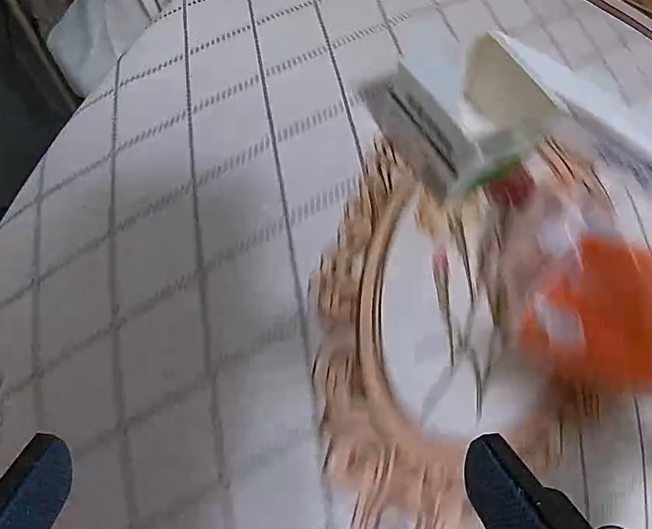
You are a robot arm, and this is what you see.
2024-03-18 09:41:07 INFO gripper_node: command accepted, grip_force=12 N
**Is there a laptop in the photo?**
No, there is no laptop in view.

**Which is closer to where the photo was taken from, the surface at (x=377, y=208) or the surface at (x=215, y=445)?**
the surface at (x=215, y=445)

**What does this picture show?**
A blurry view from above of a table with a pale checked cover, holding a woven-edged basket or tray with packages in it, with two dark gripper tips at the bottom.

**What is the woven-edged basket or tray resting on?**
The checked table cover

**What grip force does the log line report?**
12 N

